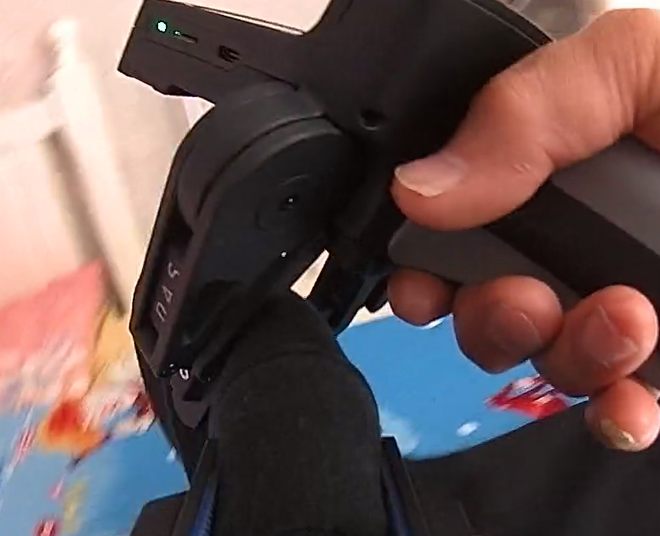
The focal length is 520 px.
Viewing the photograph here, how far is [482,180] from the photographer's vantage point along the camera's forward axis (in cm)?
9.9

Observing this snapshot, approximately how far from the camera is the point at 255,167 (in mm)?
105

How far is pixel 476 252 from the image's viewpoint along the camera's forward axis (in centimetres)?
11.7

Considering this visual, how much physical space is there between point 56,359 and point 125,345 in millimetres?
121

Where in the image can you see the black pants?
[306,470]

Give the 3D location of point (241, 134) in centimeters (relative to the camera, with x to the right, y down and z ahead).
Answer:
(-1.8, -2.8, 10.6)

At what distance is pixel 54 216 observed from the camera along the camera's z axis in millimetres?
860

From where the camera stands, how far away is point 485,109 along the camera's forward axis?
0.10 meters

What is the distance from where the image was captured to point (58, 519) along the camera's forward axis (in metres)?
0.40

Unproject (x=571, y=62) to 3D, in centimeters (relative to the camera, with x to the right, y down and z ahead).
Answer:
(4.6, -4.0, 8.8)

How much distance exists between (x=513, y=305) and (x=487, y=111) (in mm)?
40

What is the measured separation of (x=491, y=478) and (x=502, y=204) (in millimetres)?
302

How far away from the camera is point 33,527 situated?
1.300 feet

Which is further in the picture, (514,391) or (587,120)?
(514,391)

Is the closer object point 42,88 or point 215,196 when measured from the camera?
point 215,196

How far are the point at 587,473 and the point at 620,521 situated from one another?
0.05 metres

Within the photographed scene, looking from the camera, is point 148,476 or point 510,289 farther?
point 148,476

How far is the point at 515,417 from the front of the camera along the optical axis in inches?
16.79
